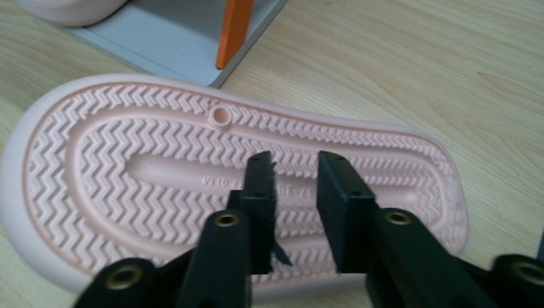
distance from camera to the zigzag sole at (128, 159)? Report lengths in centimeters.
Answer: 10.4 cm
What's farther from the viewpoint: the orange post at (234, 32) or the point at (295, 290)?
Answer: the orange post at (234, 32)
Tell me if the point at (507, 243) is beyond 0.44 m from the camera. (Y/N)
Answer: N
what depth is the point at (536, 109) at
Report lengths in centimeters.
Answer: 22.9 cm
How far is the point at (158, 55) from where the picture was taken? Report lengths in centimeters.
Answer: 25.2 cm
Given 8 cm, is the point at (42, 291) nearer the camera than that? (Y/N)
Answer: N
